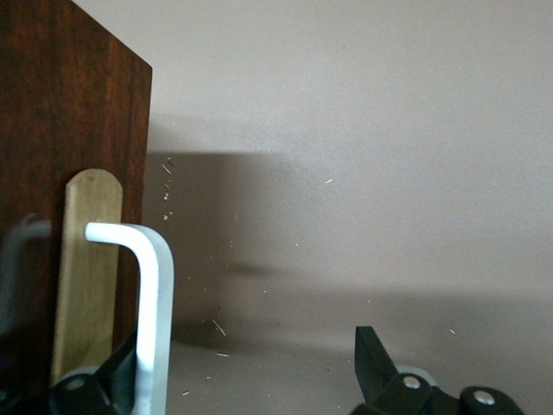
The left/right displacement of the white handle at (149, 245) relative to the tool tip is 0.038 m to the left.
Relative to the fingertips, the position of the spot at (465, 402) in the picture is lower.
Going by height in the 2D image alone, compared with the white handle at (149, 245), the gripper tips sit lower.
